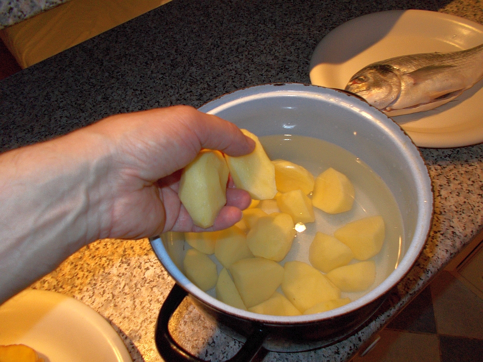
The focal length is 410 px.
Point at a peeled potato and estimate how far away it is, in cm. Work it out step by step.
Pixel: (205, 187)
Endpoints: (199, 226), (209, 149)
Size in pixels = sqrt((209 - 199)^2 + (226 - 149)^2) = 78 px
Physical size: about 6.6 cm
Depth = focal length * physical size / size in pixels = 410 * 6.6 / 78 = 34.7 cm
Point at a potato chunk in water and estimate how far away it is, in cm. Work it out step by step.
Pixel: (306, 285)
Endpoints: (283, 274), (337, 299)
Size in pixels = sqrt((337 - 283)^2 + (299 - 274)^2) = 60 px
Physical size: about 5.4 cm
Depth = focal length * physical size / size in pixels = 410 * 5.4 / 60 = 36.9 cm
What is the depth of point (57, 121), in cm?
52.0
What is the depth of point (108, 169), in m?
0.308
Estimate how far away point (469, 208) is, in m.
0.420
